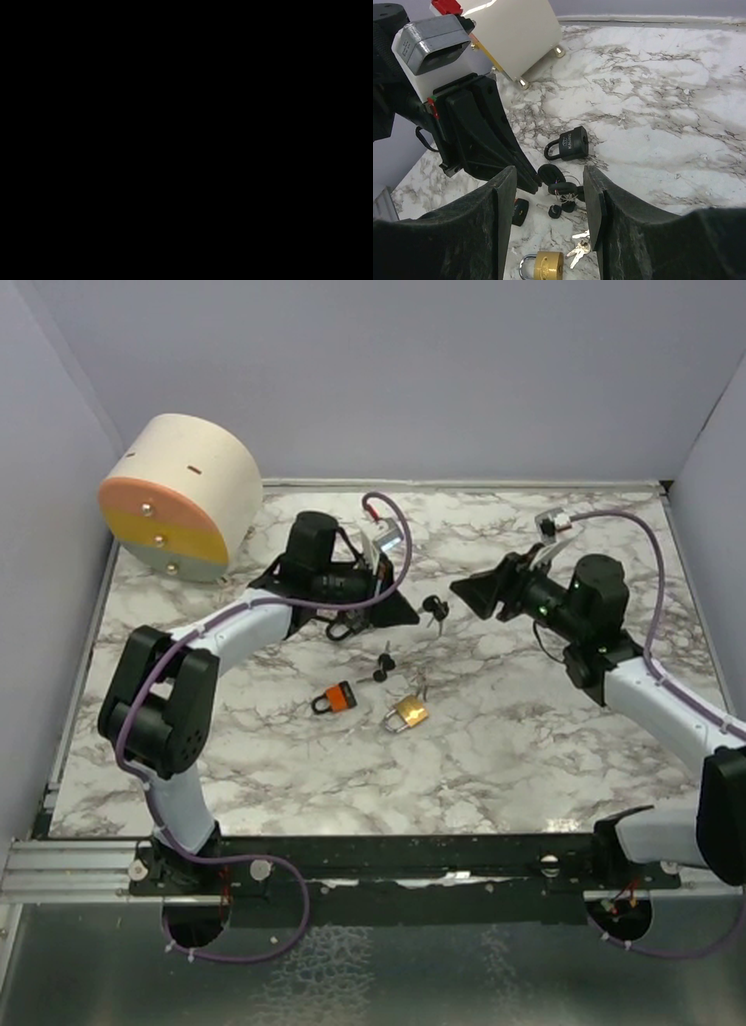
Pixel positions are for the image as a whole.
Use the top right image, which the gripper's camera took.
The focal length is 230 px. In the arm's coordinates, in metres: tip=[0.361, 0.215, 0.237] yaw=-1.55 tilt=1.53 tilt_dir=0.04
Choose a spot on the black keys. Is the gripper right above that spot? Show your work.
Black keys: pixel (563, 188)
Where the gripper would land: (630, 241)
Error right in the picture ≈ -0.022 m
Error up in the picture ≈ 0.017 m
Picture right, in the arm's axes = (cos(yaw), sin(yaw)) = (cos(-1.55), sin(-1.55)) = (0.021, -1.000)
Picture up, in the arm's axes = (-sin(yaw), cos(yaw)) = (1.000, 0.021)
Move = error right × picture right + error up × picture up = -0.022 × (0.021, -1.000) + 0.017 × (1.000, 0.021) = (0.017, 0.022) m
Target = tip + move = (0.361, 0.215) + (0.017, 0.022) = (0.378, 0.237) m
Length of the move = √(0.017² + 0.022²) = 0.028 m
Lined up (within 0.02 m)? 0.028 ≥ 0.02, so no
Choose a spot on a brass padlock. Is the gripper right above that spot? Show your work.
Brass padlock: pixel (543, 266)
Where the gripper would land: (630, 241)
Error right in the picture ≈ -0.127 m
Error up in the picture ≈ -0.022 m
Picture right, in the arm's axes = (cos(yaw), sin(yaw)) = (cos(-1.55), sin(-1.55)) = (0.021, -1.000)
Picture up, in the arm's axes = (-sin(yaw), cos(yaw)) = (1.000, 0.021)
Move = error right × picture right + error up × picture up = -0.127 × (0.021, -1.000) + (-0.022) × (1.000, 0.021) = (-0.025, 0.127) m
Target = tip + move = (0.361, 0.215) + (-0.025, 0.127) = (0.336, 0.342) m
Length of the move = √((-0.025)² + 0.127²) = 0.129 m
Lined up (within 0.02 m)? 0.129 ≥ 0.02, so no
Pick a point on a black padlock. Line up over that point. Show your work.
Black padlock: pixel (569, 144)
Where the gripper would land: (630, 241)
Error right in the picture ≈ -0.069 m
Error up in the picture ≈ 0.164 m
Picture right, in the arm's axes = (cos(yaw), sin(yaw)) = (cos(-1.55), sin(-1.55)) = (0.021, -1.000)
Picture up, in the arm's axes = (-sin(yaw), cos(yaw)) = (1.000, 0.021)
Move = error right × picture right + error up × picture up = -0.069 × (0.021, -1.000) + 0.164 × (1.000, 0.021) = (0.163, 0.072) m
Target = tip + move = (0.361, 0.215) + (0.163, 0.072) = (0.524, 0.287) m
Length of the move = √(0.163² + 0.072²) = 0.178 m
Lined up already (within 0.02 m)? 0.178 ≥ 0.02, so no
